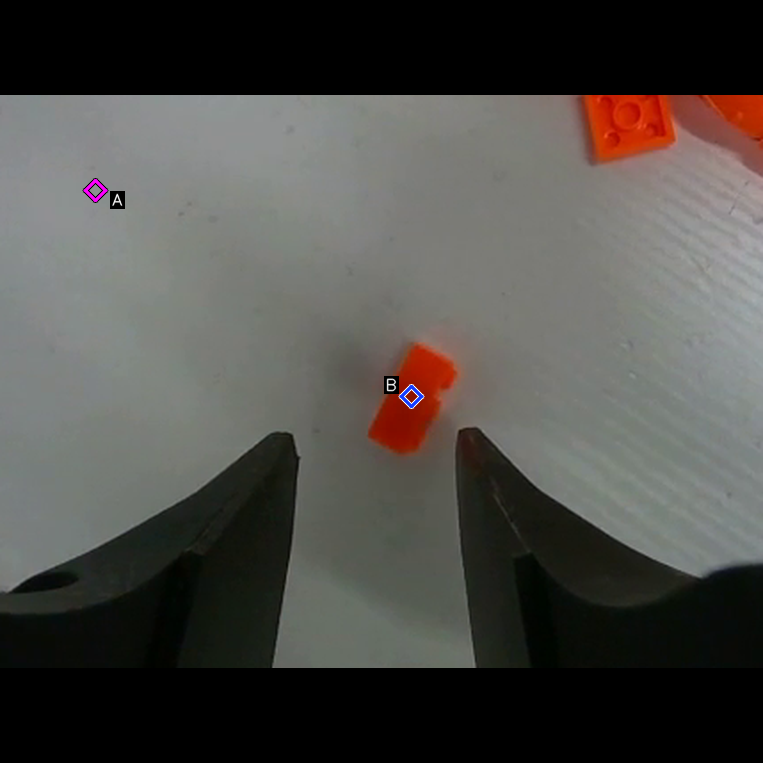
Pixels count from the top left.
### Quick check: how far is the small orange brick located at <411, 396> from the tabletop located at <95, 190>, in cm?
It comes to 10 cm.

